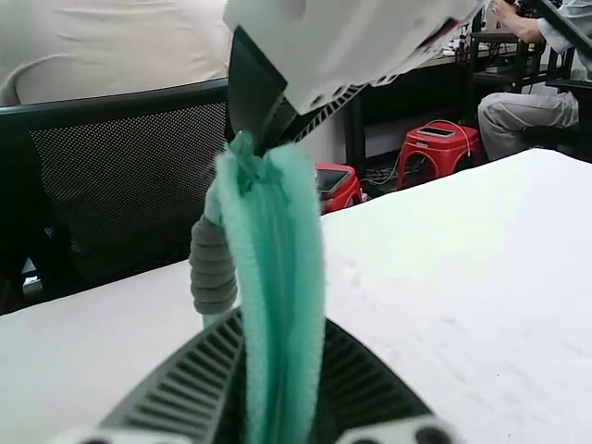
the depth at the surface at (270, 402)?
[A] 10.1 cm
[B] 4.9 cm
[A] 10.1 cm
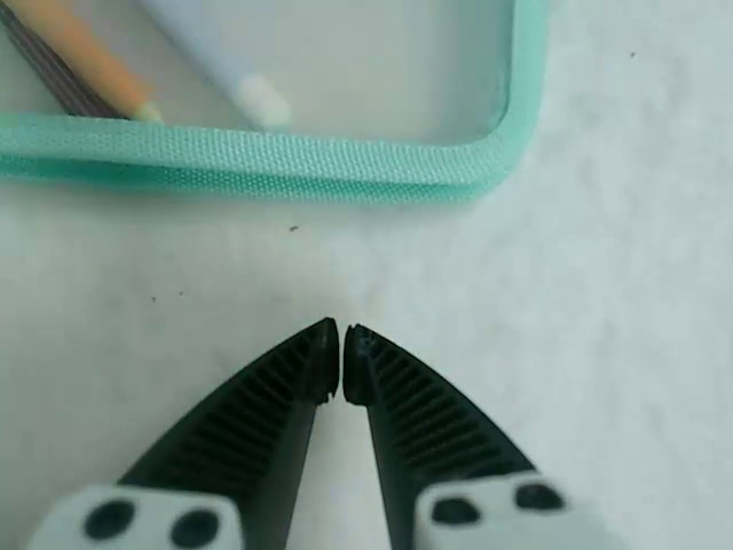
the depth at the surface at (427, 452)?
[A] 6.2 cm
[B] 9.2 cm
[B] 9.2 cm
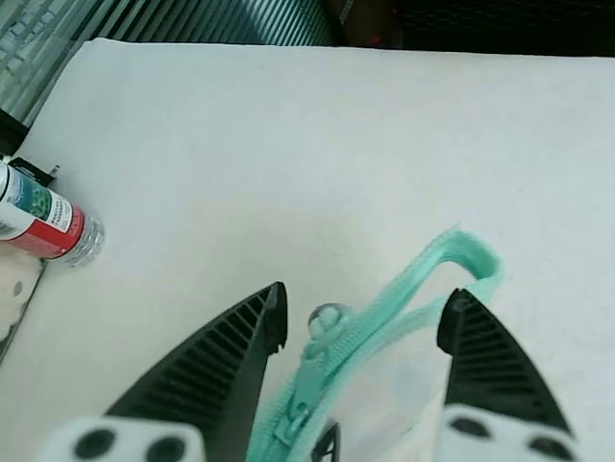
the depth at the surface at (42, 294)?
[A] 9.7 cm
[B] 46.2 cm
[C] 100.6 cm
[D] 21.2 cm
[B] 46.2 cm
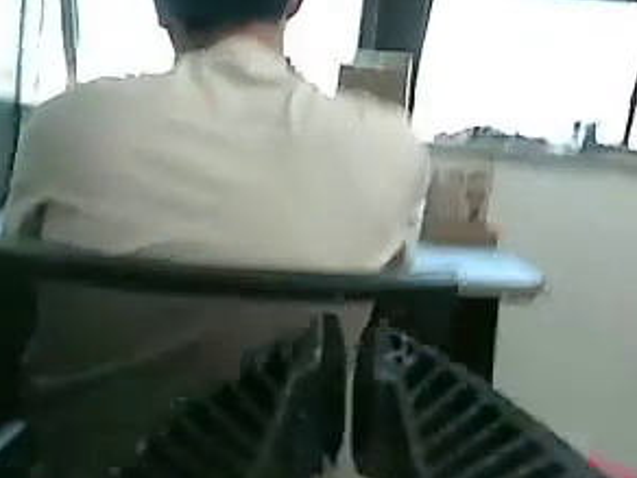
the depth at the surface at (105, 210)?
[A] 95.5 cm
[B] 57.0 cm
[A] 95.5 cm
